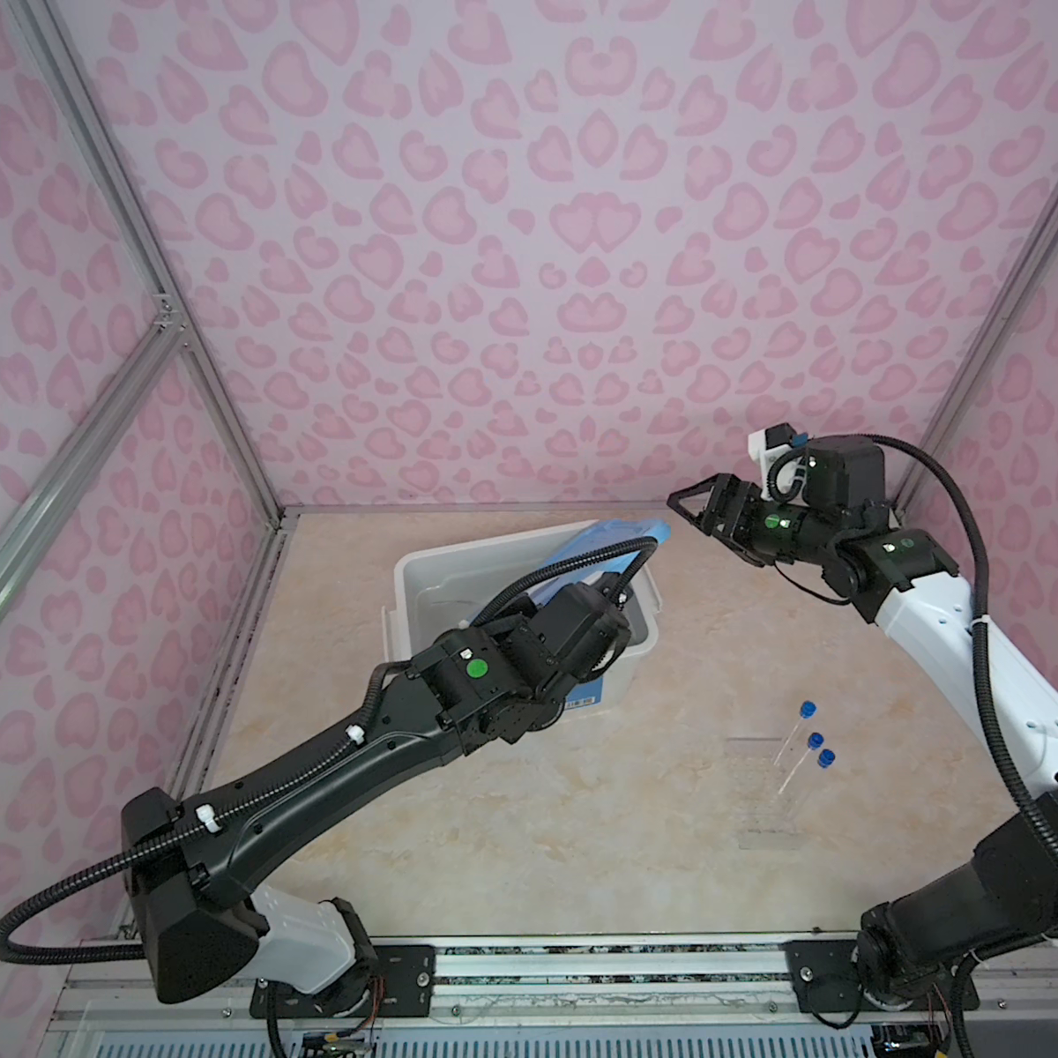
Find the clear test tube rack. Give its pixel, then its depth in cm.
(782, 825), 85.8 cm
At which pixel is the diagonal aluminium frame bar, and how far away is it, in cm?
(76, 458), 73.7 cm
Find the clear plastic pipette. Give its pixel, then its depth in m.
(525, 758), 0.923 m
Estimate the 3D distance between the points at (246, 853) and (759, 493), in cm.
55.8
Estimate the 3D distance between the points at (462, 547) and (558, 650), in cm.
46.3
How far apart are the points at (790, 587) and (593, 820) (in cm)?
41.5
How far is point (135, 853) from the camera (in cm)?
38.6
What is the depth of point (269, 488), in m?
1.21
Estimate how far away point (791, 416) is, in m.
1.13
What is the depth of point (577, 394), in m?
1.09
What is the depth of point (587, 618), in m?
0.51
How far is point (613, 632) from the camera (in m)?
0.53
